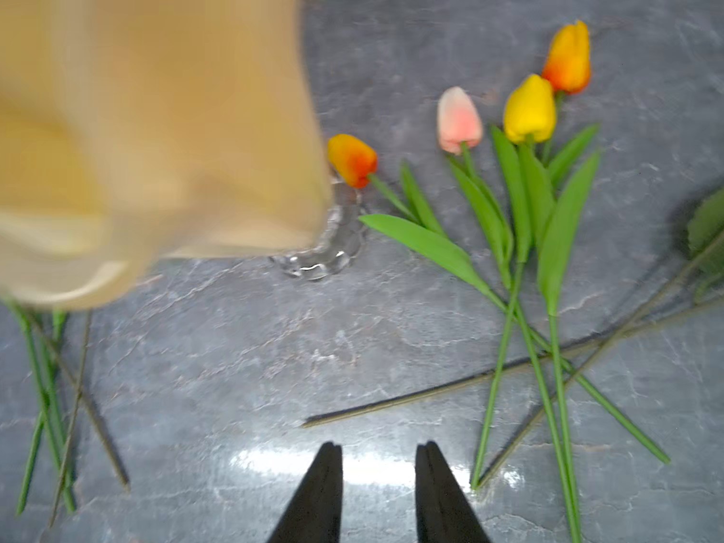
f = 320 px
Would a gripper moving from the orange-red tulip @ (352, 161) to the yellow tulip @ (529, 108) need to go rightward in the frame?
yes
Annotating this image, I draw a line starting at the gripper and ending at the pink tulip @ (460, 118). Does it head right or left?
right
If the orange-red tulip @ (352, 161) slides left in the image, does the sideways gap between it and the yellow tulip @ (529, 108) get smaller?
no
